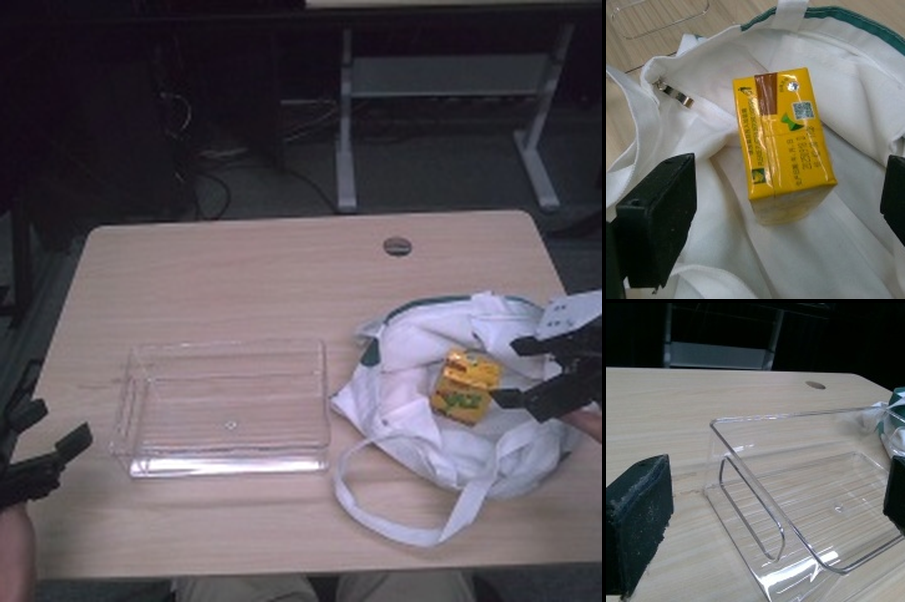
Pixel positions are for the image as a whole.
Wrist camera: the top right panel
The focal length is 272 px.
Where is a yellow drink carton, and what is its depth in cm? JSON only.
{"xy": [783, 140], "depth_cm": 12.7}
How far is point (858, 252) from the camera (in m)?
0.209
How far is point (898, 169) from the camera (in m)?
0.089
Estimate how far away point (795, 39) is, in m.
0.233
